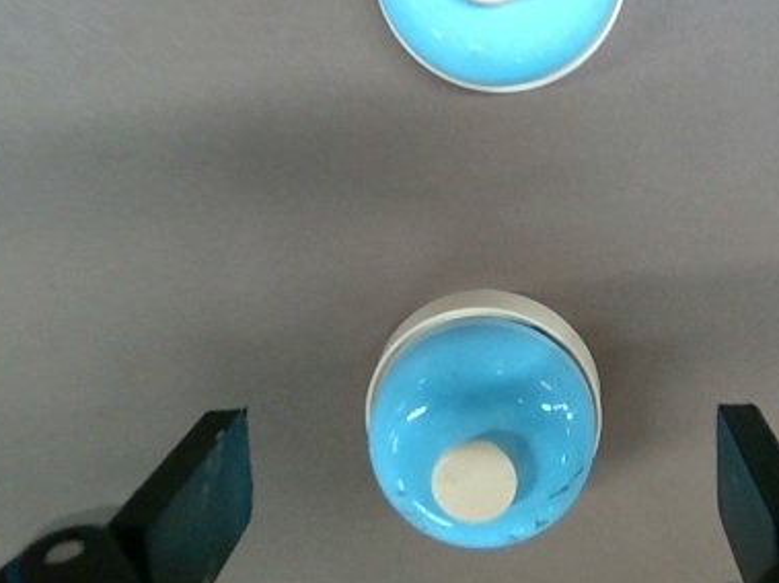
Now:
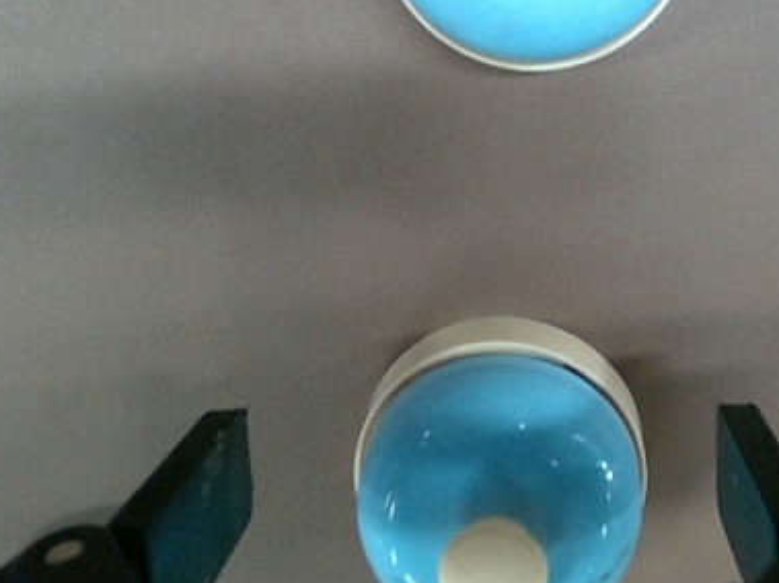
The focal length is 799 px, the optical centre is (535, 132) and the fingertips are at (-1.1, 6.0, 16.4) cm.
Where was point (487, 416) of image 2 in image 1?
[471, 366]
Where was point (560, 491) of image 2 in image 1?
[529, 425]
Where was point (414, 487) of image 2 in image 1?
[412, 424]
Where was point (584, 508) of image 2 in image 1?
[548, 439]
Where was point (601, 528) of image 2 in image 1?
[562, 455]
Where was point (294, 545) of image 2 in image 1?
[318, 482]
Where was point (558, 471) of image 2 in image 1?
[527, 409]
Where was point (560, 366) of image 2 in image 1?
[529, 327]
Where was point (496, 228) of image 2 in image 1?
[478, 217]
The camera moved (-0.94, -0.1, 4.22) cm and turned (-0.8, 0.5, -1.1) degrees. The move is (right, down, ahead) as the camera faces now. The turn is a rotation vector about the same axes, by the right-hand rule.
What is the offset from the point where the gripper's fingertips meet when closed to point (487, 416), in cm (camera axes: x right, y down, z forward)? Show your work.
Match in image 1: (471, 366)
Lens distortion: small
Corrected for the turn = (471, 366) rotated by (0.8, -0.5, 1.1) degrees = (460, 353)
Parallax in y = 353 - 416 = -63 px
Pixels from centre = 353 - 132 = 221 px
Depth = (focal length × move down - pixels from centre × move ahead) / parallax = (799 × (-0.1) - 221 × 4.22) / (-63) = (-79.9 - 932.62) / (-63) = -1012.52 / (-63) = 16.1 cm
Right of the camera = (x - centre x) × depth / focal length = (487 - 535) × 16.1 / 799 = -1.0 cm
Down from the camera = (y - centre y) × depth / focal length = (416 - 132) × 16.1 / 799 = 5.7 cm
From the fingertips = (right, down, depth) - fingertips = (-1.0, 5.7, 16.1) - (-1.1, 6.0, 16.4) = (0.1, -0.3, -0.3) cm
If I closed now, would that point be between the fingertips? yes
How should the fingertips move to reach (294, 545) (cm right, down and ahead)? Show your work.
Match in image 1: (318, 482)
Lens distortion: small
Corrected for the turn = (318, 482) rotated by (0.8, -0.5, 1.1) degrees = (305, 465)
Parallax in y = 465 - 545 = -80 px
Pixels from centre = 465 - 132 = 333 px
Depth = (focal length × move down - pixels from centre × move ahead) / parallax = (799 × (-0.1) - 333 × 4.22) / (-80) = (-79.9 - 1405.26) / (-80) = -1485.16 / (-80) = 18.6 cm
Right of the camera = (x - centre x) × depth / focal length = (294 - 535) × 18.6 / 799 = -5.6 cm
Down from the camera = (y - centre y) × depth / focal length = (545 - 132) × 18.6 / 799 = 9.6 cm
From the fingertips = (right, down, depth) - fingertips = (-5.6, 9.6, 18.6) - (-1.1, 6.0, 16.4) = (-4.5, 3.6, 2.2) cm
If I closed now, would that point be between the fingertips? no
